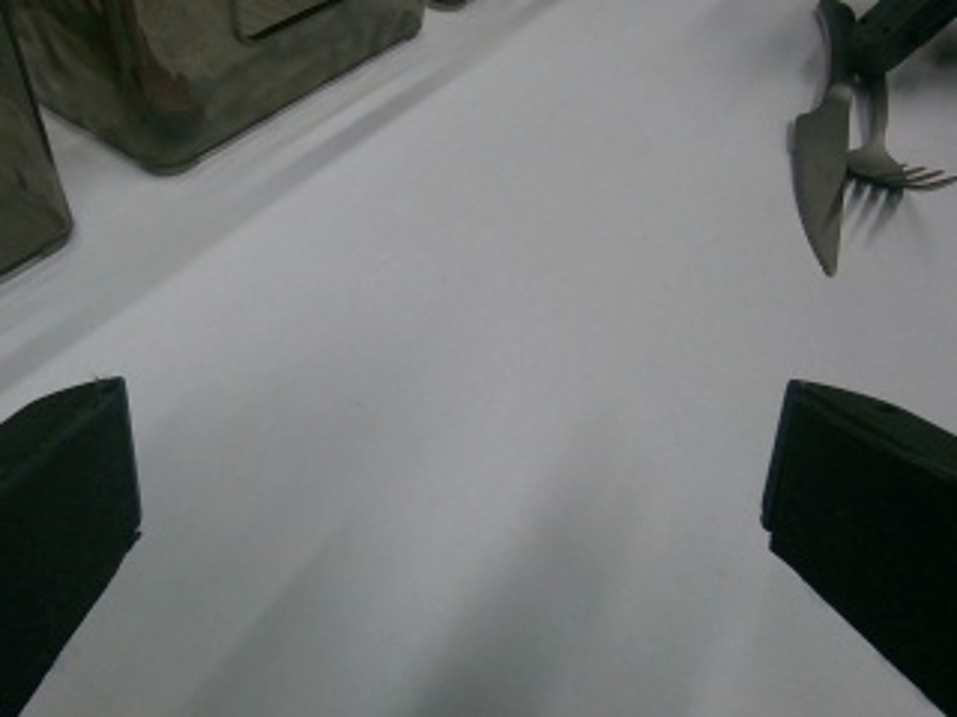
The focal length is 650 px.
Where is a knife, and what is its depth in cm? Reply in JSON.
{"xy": [820, 129], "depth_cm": 26.8}
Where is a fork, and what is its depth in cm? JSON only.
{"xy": [874, 165], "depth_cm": 25.4}
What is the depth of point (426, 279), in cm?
19.4
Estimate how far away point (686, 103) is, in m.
0.279
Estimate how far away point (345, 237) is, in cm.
20.2
